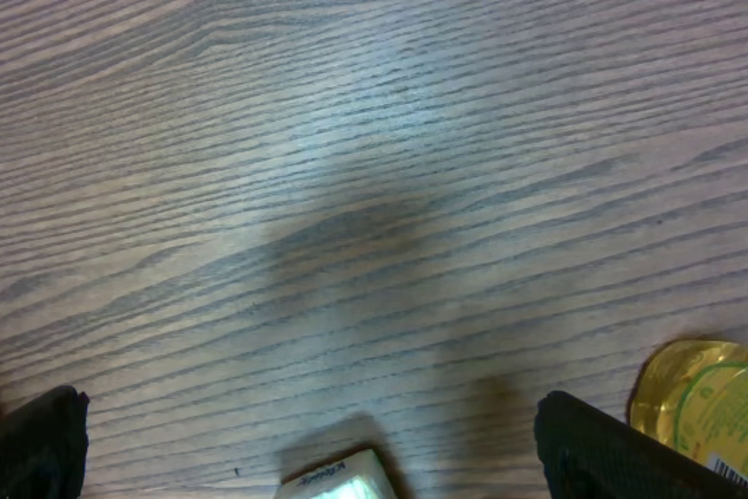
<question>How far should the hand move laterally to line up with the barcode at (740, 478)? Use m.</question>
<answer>Roughly 0.13 metres right.</answer>
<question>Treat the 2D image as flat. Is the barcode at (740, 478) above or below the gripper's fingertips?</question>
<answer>In the 2D image, the barcode at (740, 478) is below the gripper's fingertips.</answer>
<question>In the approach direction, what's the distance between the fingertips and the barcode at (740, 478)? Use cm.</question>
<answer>Still 2 centimetres.</answer>
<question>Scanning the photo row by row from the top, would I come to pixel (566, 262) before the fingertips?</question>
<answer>Yes.</answer>
